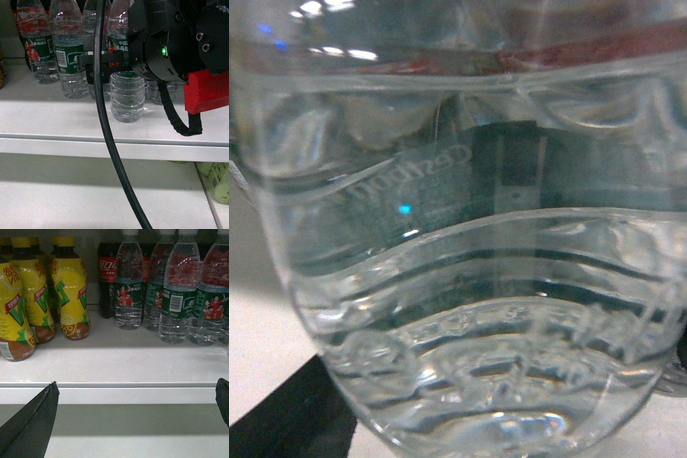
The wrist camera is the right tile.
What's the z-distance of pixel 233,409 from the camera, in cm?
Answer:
19.6 cm
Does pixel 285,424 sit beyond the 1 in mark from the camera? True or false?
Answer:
true
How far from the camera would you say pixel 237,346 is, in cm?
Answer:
21.8 cm
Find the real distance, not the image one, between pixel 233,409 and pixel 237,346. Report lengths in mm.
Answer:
35 mm
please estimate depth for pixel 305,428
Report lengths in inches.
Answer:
2.8 in
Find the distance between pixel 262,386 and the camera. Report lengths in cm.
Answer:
20.2 cm
